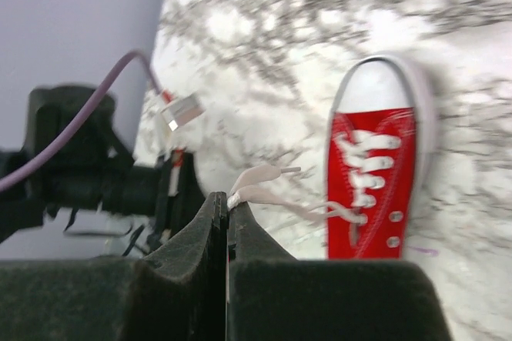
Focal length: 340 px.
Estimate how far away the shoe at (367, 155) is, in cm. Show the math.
Actual size: about 8.2 cm
Edges: (328, 153), (430, 160)
Size in the image = sqrt((430 - 328)^2 + (160 - 153)^2) = 102 px
Distance = focal length * actual size / size in the image = 340 * 8.2 / 102 = 27.3 cm
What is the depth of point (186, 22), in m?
0.548
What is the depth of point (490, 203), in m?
0.240
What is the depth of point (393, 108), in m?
0.248
